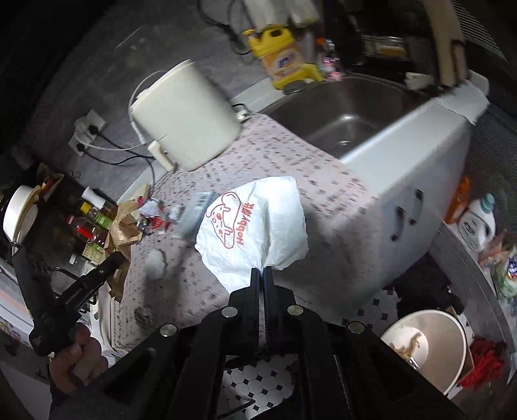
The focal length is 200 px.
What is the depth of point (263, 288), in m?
0.118
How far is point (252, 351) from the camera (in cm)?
6.7
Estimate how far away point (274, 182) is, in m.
0.147
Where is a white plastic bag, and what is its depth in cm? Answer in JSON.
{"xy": [255, 233], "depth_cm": 13.2}
